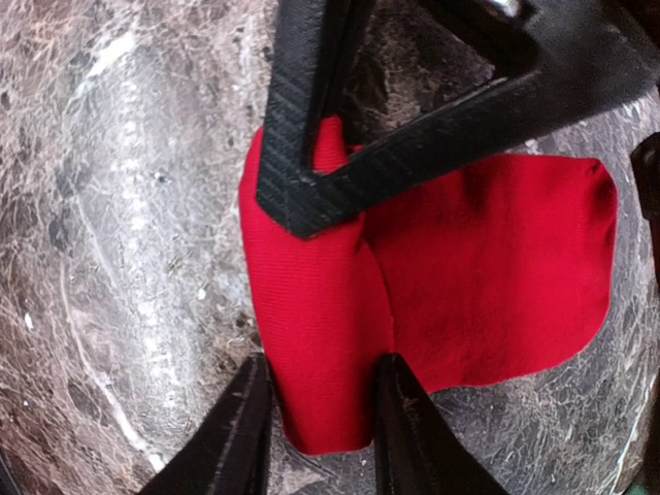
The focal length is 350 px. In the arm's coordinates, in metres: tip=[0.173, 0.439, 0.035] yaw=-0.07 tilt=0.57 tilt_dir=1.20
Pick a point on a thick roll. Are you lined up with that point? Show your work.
Thick roll: at (316, 309)
Where the gripper would land: (324, 374)
Gap right in the picture ≈ -0.002 m
Gap up in the picture ≈ 0.016 m
Picture right, in the arm's axes = (cos(yaw), sin(yaw)) = (cos(-0.07), sin(-0.07)) = (0.998, -0.070)
Picture up, in the arm's axes = (-sin(yaw), cos(yaw)) = (0.070, 0.998)
Move = gap right × picture right + gap up × picture up = -0.002 × (0.998, -0.070) + 0.016 × (0.070, 0.998) = (-0.001, 0.016) m
Goal = tip + move = (0.173, 0.439) + (-0.001, 0.016) = (0.172, 0.455) m
Distance to move = √((-0.001)² + 0.016²) = 0.016 m
Lined up (within 0.02 m)? 0.016 < 0.02, so yes
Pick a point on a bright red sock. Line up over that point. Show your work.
Bright red sock: at (495, 267)
Where the gripper would land: (324, 374)
Gap right in the picture ≈ 0.059 m
Gap up in the picture ≈ 0.023 m
Picture right, in the arm's axes = (cos(yaw), sin(yaw)) = (cos(-0.07), sin(-0.07)) = (0.998, -0.070)
Picture up, in the arm's axes = (-sin(yaw), cos(yaw)) = (0.070, 0.998)
Move = gap right × picture right + gap up × picture up = 0.059 × (0.998, -0.070) + 0.023 × (0.070, 0.998) = (0.060, 0.019) m
Goal = tip + move = (0.173, 0.439) + (0.060, 0.019) = (0.233, 0.458) m
Distance to move = √(0.060² + 0.019²) = 0.063 m
Lined up to begin with (within 0.02 m)? 0.063 ≥ 0.02, so no
